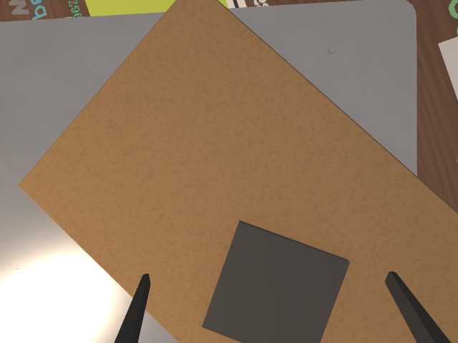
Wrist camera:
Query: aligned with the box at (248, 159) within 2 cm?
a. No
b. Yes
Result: a. No
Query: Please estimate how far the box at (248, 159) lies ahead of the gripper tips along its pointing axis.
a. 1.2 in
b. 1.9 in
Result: b. 1.9 in
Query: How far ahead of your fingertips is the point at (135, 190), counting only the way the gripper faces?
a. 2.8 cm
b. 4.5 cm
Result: b. 4.5 cm
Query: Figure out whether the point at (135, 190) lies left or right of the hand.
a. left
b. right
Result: a. left
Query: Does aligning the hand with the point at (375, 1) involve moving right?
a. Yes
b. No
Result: a. Yes
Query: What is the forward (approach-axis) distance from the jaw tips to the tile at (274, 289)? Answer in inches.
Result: 0.3 in.
